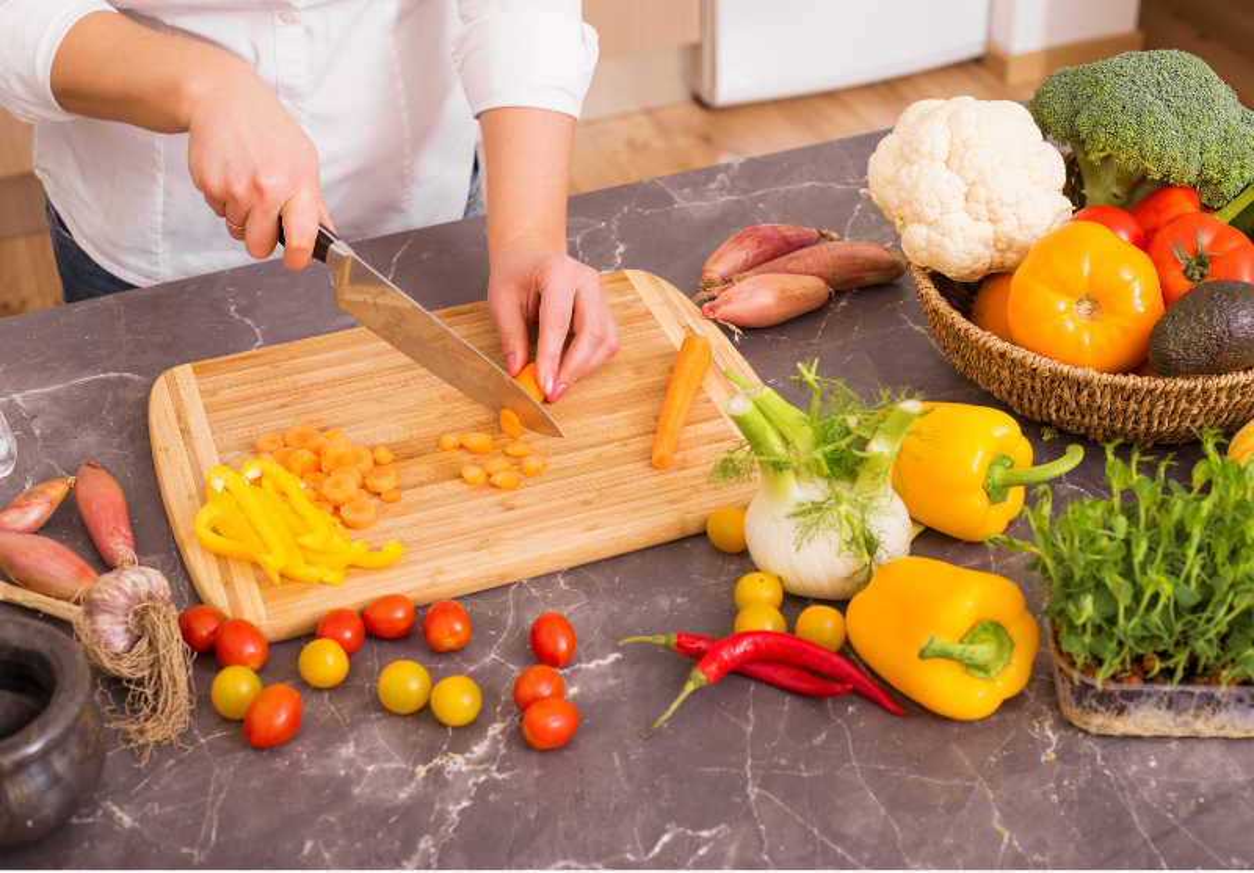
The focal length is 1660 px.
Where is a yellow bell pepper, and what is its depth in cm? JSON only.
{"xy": [969, 469], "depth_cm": 108.3}
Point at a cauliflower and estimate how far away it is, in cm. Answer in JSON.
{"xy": [967, 185], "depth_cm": 119.8}
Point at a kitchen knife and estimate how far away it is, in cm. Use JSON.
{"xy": [424, 334], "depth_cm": 121.4}
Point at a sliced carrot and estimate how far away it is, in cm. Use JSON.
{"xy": [681, 395], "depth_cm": 122.2}
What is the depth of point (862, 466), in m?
1.049
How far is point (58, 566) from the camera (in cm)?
108.3
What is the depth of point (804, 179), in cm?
152.7
